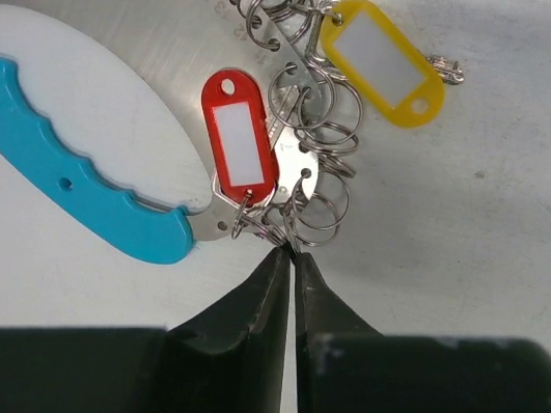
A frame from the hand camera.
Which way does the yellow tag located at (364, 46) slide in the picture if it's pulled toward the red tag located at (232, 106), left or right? left
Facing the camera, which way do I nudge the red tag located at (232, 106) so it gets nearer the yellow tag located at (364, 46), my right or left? left
